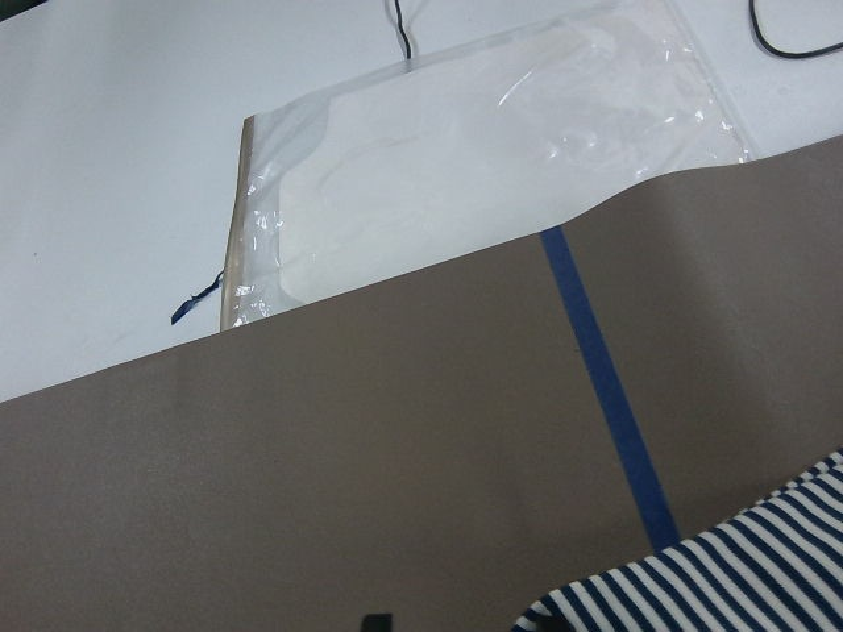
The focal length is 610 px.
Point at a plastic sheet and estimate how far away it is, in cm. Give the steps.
Location: (440, 157)
Edge pixels: (232, 227), (702, 66)
Span in the image = sqrt((702 - 232)^2 + (227 - 66)^2) = 497 px
Actual span ≈ 37.5 cm
Distance = focal length * actual span / span in the image = 610 * 37.5 / 497 = 46.0 cm
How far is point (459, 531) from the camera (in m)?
0.232
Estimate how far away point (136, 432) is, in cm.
29.8
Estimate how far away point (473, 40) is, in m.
0.526
